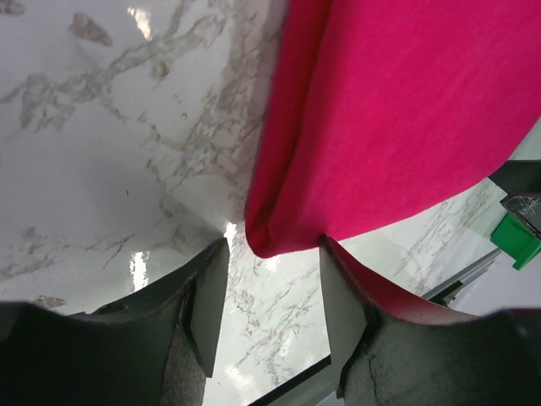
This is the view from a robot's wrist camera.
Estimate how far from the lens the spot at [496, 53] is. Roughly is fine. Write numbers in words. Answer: Seventeen centimetres.
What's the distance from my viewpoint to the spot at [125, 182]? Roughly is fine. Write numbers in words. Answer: Ten centimetres.
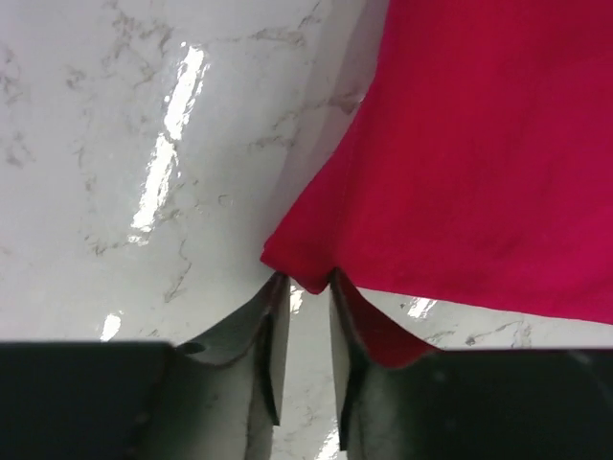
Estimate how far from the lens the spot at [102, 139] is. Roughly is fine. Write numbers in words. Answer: Twelve centimetres.
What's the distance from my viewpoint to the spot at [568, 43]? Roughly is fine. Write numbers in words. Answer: Thirteen centimetres.
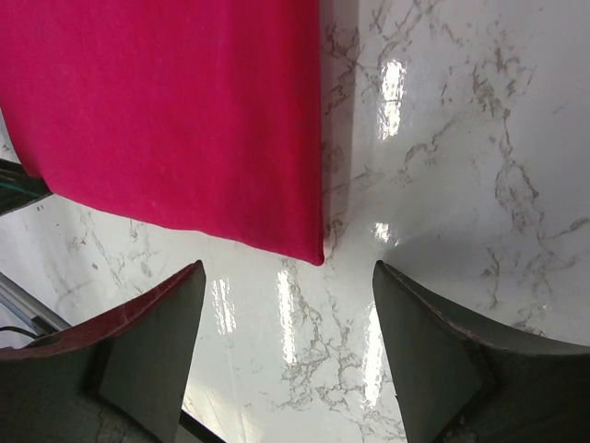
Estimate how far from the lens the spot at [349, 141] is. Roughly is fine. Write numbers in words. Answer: Fourteen centimetres.
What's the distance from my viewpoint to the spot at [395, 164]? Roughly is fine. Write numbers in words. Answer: Thirteen centimetres.
